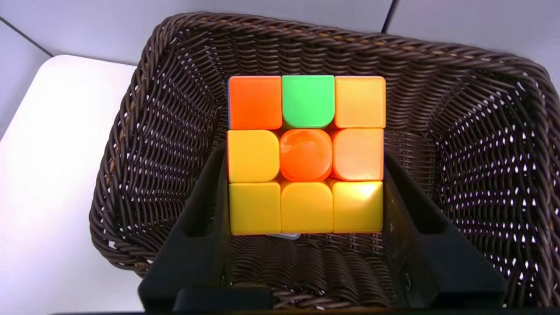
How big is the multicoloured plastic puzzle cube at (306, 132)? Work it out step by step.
Actual size: about 6.1 cm
Edge pixels: (306, 75), (306, 232)
Size in the image = 232 - 75 = 157 px
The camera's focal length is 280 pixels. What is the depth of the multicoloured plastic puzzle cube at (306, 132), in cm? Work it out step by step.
Depth = focal length * actual size / size in the image = 280 * 6.1 / 157 = 10.9 cm
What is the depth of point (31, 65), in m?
0.353
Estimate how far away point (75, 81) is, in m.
0.353
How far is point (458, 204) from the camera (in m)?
0.245
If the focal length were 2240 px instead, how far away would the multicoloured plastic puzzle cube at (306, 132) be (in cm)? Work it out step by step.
Depth = focal length * actual size / size in the image = 2240 * 6.1 / 157 = 87.0 cm
